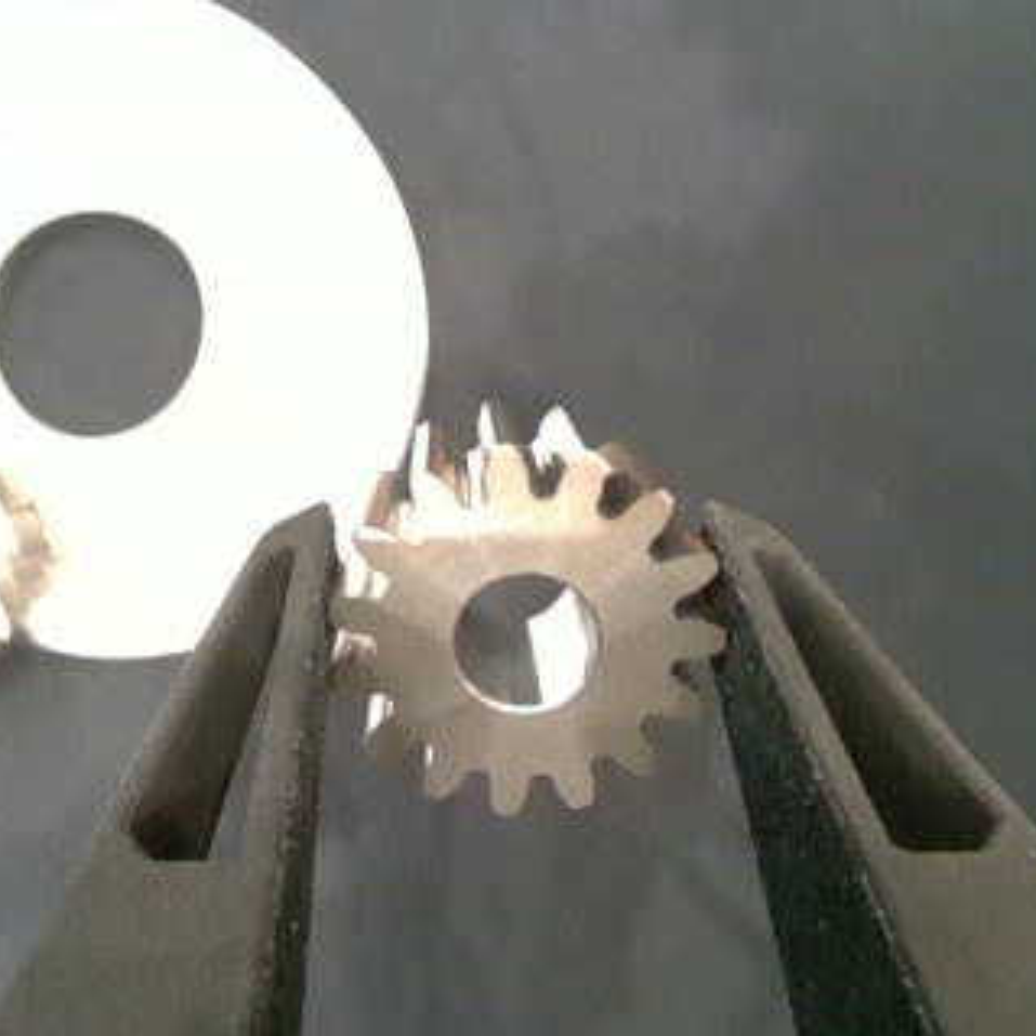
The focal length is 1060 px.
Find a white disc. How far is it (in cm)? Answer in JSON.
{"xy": [30, 112], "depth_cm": 21.7}
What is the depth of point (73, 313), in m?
0.227
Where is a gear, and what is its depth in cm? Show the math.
Position in the image: (550, 508)
Edge pixels: (353, 555), (679, 664)
Apparent span = √((679 − 353)² + (664 − 555)²) = 344 px
Real span ≈ 3.6 cm
Distance = focal length × real span / apparent span = 1060 × 3.6 / 344 = 11.1 cm
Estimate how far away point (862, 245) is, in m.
0.218
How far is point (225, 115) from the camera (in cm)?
21.5
